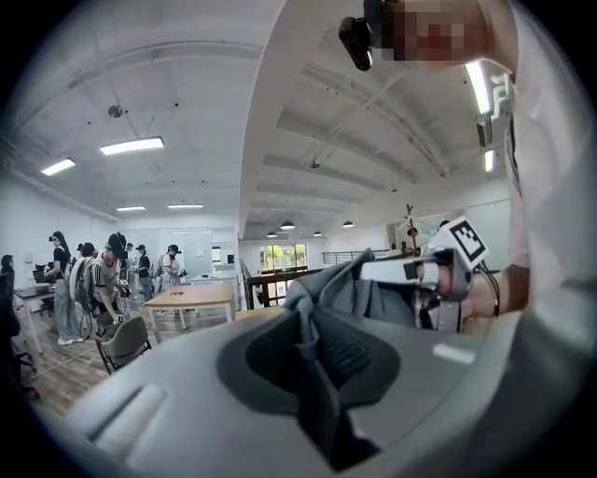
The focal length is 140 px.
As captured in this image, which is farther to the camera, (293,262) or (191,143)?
(293,262)

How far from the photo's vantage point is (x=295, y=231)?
6372 mm

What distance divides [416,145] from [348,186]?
3.239 m

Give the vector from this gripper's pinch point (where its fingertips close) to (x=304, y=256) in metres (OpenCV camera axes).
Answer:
(0.026, 0.751, 6.189)

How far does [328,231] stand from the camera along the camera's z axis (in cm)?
670.8

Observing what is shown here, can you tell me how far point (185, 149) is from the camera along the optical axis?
8.118 ft

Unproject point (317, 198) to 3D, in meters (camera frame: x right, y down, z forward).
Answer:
(0.617, -1.797, 6.133)

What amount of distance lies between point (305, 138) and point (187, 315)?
191.27 inches

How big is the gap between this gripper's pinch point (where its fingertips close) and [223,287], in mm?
2322

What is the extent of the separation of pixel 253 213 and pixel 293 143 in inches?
149.57

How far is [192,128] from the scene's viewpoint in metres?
1.963

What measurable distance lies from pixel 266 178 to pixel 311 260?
3877 millimetres

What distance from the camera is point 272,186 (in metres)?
5.092

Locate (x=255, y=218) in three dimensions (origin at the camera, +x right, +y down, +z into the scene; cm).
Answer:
(-217.6, -87.6, 605.5)

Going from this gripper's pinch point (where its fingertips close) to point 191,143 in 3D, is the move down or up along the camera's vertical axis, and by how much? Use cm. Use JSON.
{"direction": "up", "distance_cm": 224.4}

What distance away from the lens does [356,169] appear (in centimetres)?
431.2

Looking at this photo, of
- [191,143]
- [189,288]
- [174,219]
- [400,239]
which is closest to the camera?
[189,288]

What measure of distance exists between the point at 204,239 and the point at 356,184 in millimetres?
6493

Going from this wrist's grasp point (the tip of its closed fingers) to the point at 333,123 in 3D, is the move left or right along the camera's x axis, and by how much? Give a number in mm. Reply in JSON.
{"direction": "right", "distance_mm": 598}

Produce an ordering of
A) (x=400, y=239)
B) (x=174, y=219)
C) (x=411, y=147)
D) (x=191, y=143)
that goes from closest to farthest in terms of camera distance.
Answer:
(x=191, y=143), (x=411, y=147), (x=174, y=219), (x=400, y=239)

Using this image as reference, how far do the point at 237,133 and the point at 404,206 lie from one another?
20.570 feet

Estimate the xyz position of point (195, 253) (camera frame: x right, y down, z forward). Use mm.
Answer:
(-4391, 608, 4860)

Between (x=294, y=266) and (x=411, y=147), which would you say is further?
(x=294, y=266)

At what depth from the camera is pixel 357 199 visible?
22.017 feet

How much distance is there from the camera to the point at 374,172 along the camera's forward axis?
4.435m

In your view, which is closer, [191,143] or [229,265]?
[191,143]

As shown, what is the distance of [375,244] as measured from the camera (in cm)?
615.1
